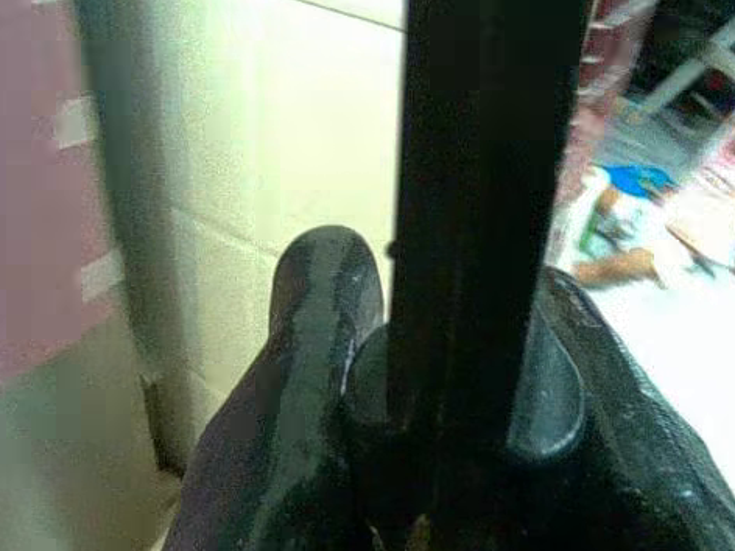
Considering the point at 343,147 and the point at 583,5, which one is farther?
the point at 343,147

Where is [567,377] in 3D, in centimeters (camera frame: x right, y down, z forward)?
(1.9, 1.0, 6.1)

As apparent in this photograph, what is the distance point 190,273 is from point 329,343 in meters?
0.644

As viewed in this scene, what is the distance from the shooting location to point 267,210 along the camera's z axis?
57.5 centimetres

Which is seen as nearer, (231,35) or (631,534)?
(631,534)

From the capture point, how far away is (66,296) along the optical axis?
0.525 meters

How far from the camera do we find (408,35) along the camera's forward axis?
0.048m

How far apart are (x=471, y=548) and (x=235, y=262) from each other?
1.948 ft

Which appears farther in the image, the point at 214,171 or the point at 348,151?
the point at 214,171

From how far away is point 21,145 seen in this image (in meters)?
0.442

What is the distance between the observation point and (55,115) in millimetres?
456

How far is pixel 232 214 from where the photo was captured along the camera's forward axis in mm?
604

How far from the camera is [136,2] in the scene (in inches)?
21.30

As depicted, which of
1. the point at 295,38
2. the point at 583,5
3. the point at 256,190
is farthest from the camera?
the point at 256,190

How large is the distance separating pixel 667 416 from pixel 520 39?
0.130 feet

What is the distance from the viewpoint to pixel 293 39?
1.550 feet

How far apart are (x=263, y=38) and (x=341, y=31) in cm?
7.6

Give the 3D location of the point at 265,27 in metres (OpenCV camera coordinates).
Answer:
(-0.078, -0.190, 0.481)

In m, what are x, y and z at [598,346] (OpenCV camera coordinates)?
(0.025, 0.008, 0.069)

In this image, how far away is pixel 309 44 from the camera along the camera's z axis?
1.531 ft

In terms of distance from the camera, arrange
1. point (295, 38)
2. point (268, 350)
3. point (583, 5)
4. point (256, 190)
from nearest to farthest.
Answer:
point (583, 5) < point (268, 350) < point (295, 38) < point (256, 190)

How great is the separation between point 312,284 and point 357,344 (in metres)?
0.015

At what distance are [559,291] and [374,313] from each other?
0.024m
